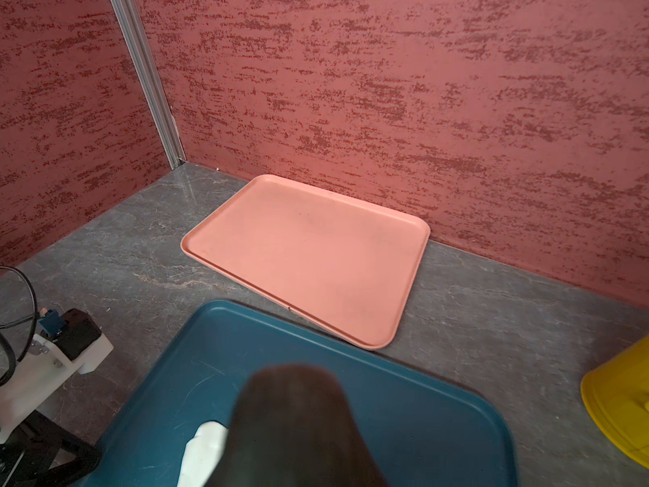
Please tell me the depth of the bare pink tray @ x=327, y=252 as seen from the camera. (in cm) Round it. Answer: Close to 46 centimetres.
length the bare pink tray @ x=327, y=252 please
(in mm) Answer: I'd guess 384 millimetres.
